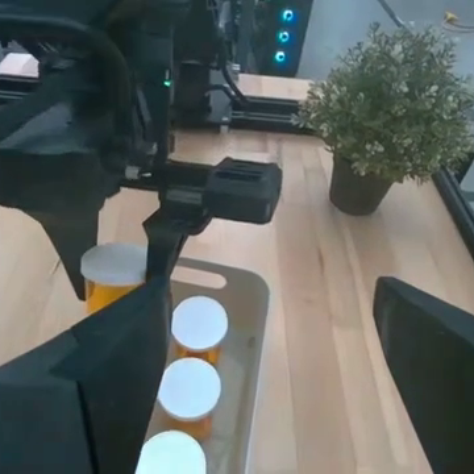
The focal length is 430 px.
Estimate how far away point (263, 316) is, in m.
0.354
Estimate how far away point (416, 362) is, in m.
0.086
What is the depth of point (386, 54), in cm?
41.2
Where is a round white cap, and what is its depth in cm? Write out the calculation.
Position in the image: (190, 383)
Edges: (189, 358), (189, 420)
Span in pixels = 420 − 358 = 62 px
Real span ≈ 4.3 cm
Distance = focal length × real span ÷ span in pixels = 430 × 4.3 ÷ 62 = 29.8 cm
